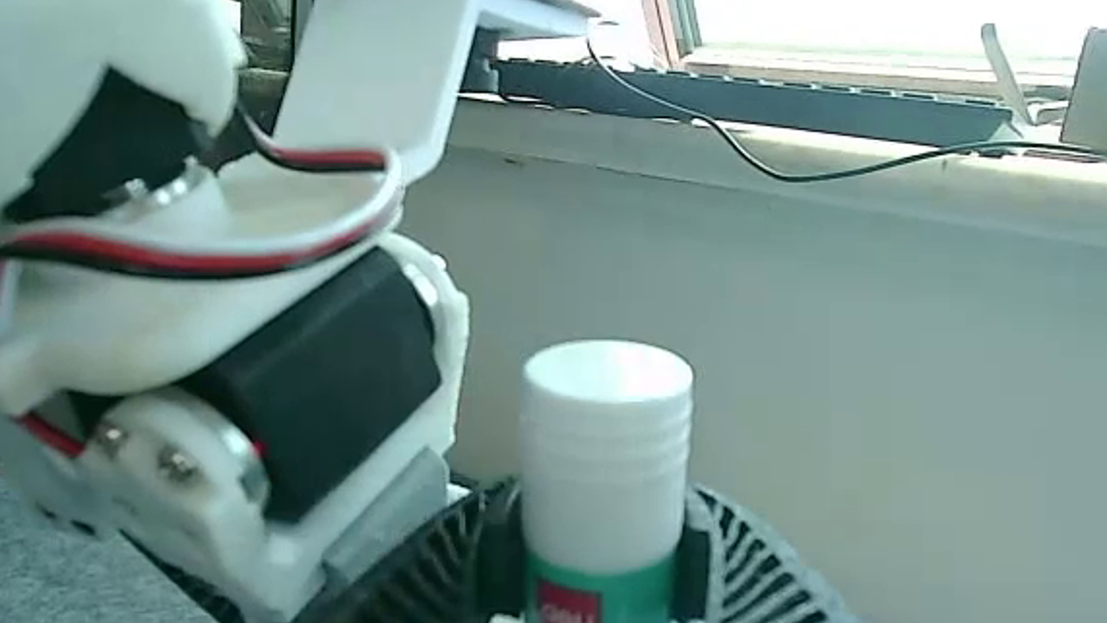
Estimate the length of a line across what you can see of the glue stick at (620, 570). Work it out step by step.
True size ≈ 1.9 cm
Edges: (528, 570), (671, 570)
Size in the image = 671 - 528 = 143 px
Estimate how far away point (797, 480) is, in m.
0.486
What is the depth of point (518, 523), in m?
0.118
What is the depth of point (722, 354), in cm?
50.5
